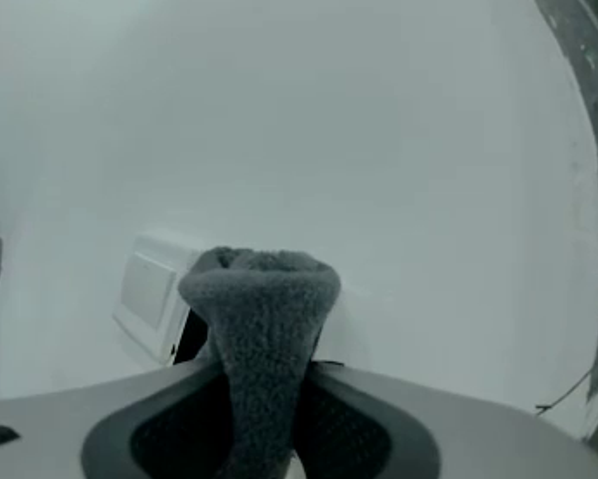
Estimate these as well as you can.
what is distance of the spot at (379, 258) to the camera
(A) 0.109 m
(B) 0.052 m
A
Which of these is closer to the viewer: the spot at (61, 334) or the spot at (362, 120)?
(A) the spot at (61, 334)
(B) the spot at (362, 120)
B
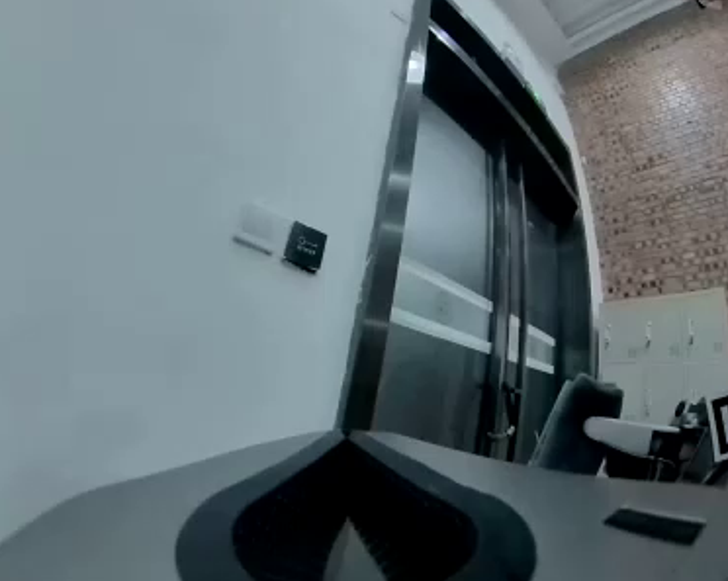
what is distance of the spot at (478, 73) to the camera
(A) 0.815 m
(B) 1.240 m
B
Which of these is closer to the viewer: the spot at (141, 419) or the spot at (496, 343)?
(A) the spot at (496, 343)
(B) the spot at (141, 419)
B
